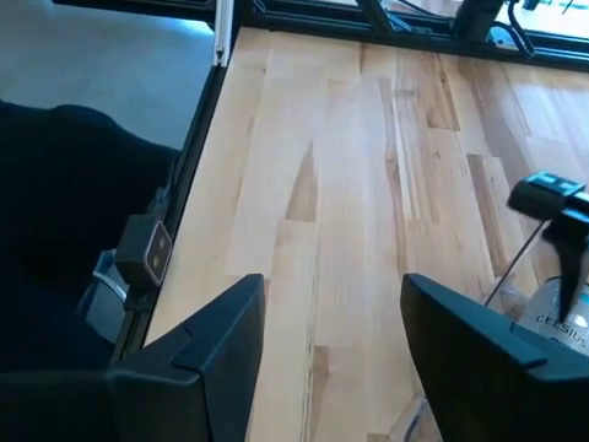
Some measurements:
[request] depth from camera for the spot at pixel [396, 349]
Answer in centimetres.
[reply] 33.9 cm
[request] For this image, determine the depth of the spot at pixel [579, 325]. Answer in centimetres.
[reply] 29.4 cm
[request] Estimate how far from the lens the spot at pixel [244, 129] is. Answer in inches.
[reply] 18.9 in
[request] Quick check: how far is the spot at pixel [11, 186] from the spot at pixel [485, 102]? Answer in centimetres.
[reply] 63.6 cm
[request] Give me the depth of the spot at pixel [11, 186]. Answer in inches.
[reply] 19.5 in
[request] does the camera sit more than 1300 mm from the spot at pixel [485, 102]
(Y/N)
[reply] N
